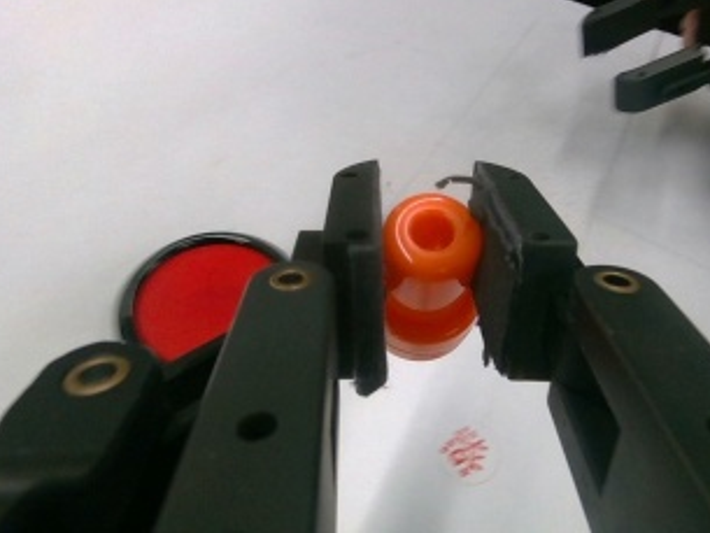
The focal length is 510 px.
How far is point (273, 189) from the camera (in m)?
0.25
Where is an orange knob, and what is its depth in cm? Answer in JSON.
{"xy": [434, 238], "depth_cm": 10.5}
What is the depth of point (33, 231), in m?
0.21
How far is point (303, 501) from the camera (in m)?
0.04
